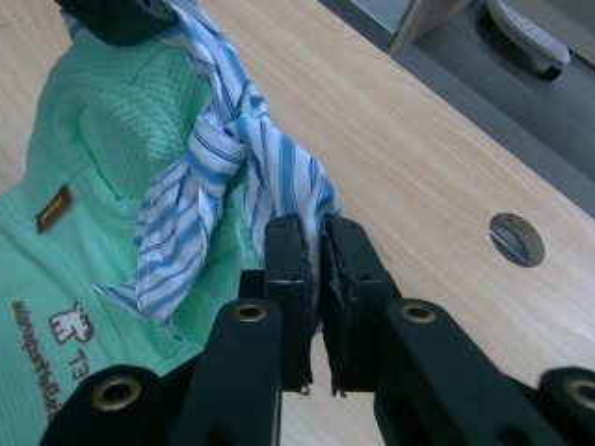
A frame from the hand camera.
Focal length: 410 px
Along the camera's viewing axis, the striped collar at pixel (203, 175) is 10.9 cm out.
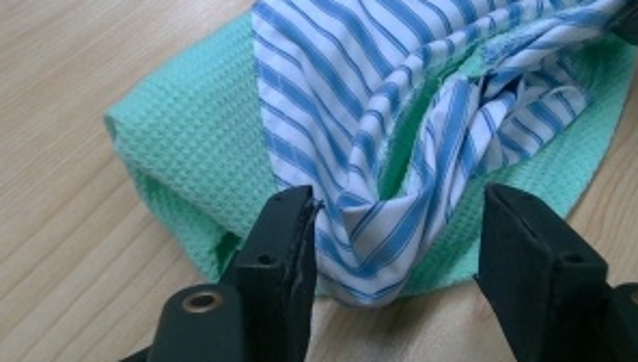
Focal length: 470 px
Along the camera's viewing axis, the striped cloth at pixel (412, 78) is 13.7 cm out.
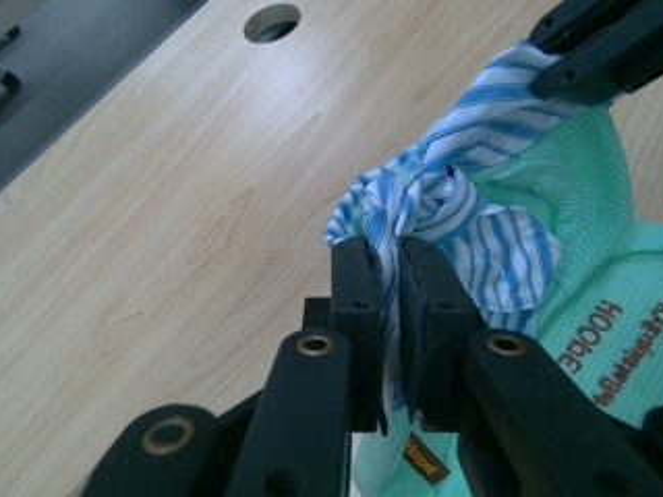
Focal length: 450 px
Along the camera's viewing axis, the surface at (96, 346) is 25.9 cm out.
